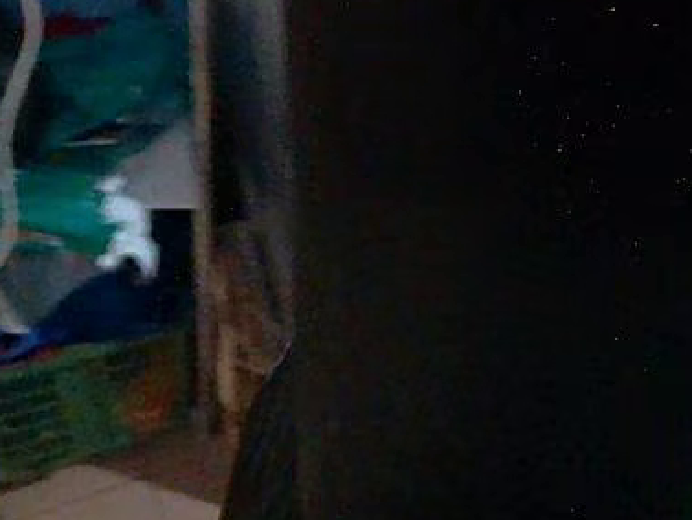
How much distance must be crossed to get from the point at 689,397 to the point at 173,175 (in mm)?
790

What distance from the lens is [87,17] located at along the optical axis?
1.01 m

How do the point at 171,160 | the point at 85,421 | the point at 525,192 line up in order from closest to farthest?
the point at 525,192 < the point at 171,160 < the point at 85,421

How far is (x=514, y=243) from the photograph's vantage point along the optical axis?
0.06 metres

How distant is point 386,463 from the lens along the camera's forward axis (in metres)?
0.07

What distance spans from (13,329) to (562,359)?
2.925 feet

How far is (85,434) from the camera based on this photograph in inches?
39.06

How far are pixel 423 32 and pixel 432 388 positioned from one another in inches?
1.24

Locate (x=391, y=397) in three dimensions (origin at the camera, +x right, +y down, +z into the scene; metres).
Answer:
(0.004, 0.012, 0.070)

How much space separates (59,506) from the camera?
1.03 metres

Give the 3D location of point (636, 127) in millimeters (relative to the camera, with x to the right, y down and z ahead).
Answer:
(22, -10, 54)

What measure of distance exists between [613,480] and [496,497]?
0.01m

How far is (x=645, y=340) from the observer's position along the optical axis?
62mm

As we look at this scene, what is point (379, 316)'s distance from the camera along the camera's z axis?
67 mm

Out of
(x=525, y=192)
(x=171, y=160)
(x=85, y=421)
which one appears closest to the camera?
(x=525, y=192)

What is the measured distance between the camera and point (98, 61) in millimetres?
880

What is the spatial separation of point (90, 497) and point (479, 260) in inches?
42.76

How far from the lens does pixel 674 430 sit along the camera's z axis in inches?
2.57

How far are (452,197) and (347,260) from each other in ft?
0.04

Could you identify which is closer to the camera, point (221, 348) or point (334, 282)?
point (334, 282)

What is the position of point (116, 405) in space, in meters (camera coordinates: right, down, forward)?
(-0.290, 0.182, 0.990)

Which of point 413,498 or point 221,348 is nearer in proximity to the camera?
point 413,498
